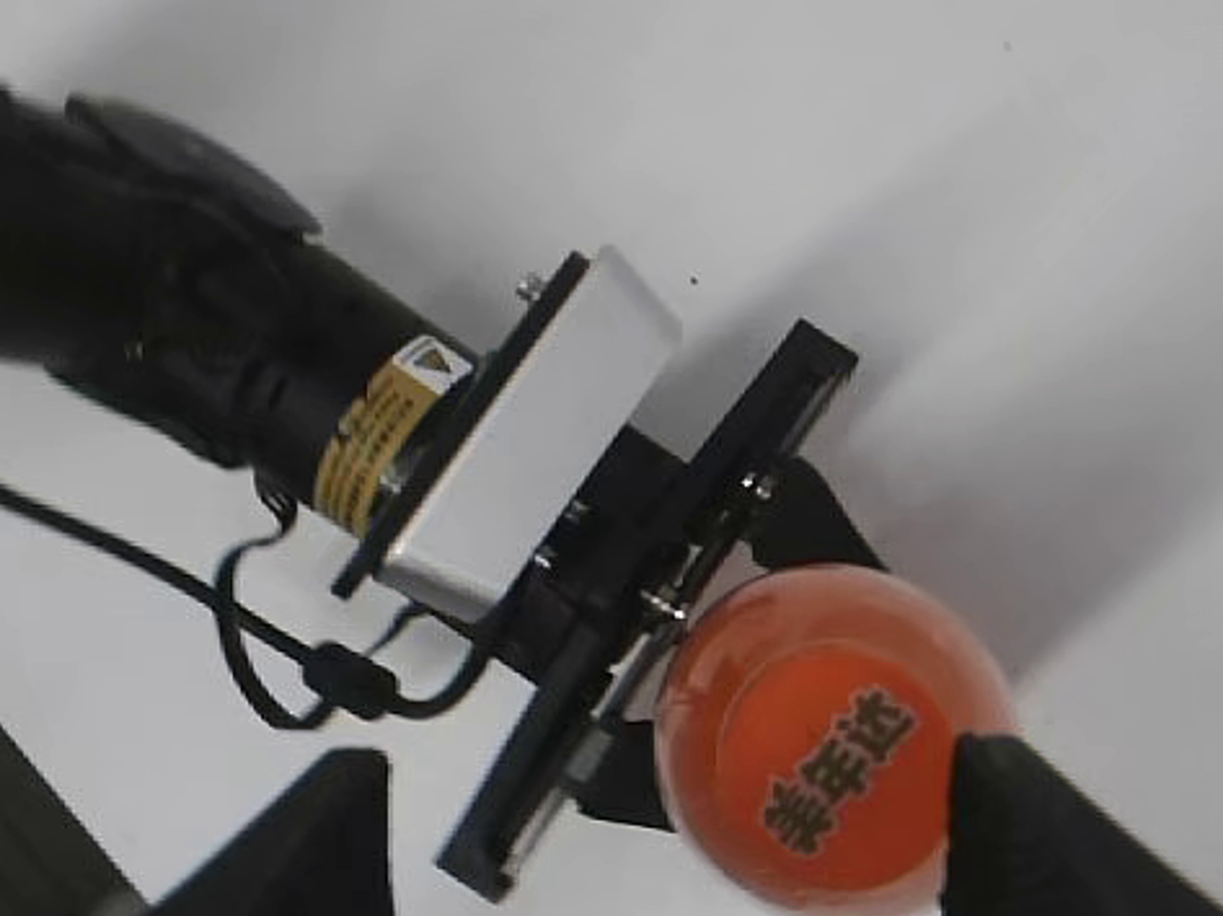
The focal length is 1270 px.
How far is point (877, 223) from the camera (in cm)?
39.3
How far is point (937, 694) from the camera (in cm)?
15.6
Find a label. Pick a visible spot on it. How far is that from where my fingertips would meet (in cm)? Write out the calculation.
Where the fingertips would meet: at (676, 839), depth ≈ 12.1 cm
Label: at (427, 368), depth ≈ 30.0 cm
Forward = object depth - fingertip depth = 30.0 - 12.1 = 17.9 cm
Right of the fingertips ≈ -6.0 cm
Down from the fingertips ≈ -7.4 cm
Distance = sqrt(forward^2 + right^2 + down^2) = sqrt(17.9^2 + (-6.0)^2 + (-7.4)^2) = 20.3 cm
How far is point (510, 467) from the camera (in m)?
0.227
